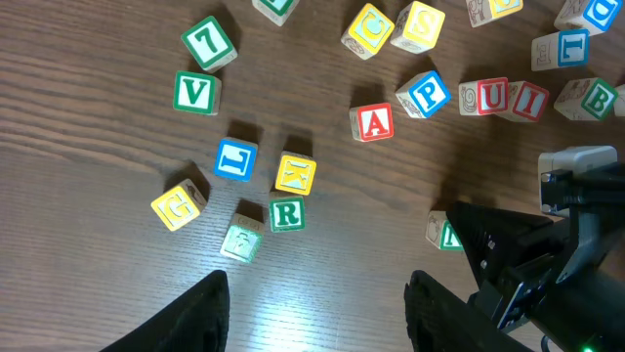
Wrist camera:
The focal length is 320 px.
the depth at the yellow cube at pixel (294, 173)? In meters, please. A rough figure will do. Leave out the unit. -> 0.27
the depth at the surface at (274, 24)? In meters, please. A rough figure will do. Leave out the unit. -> 0.27
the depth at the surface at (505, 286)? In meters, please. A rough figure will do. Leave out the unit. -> 0.20
